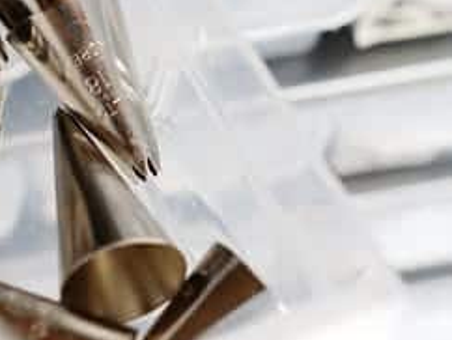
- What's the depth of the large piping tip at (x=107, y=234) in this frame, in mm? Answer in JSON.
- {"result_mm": 361}
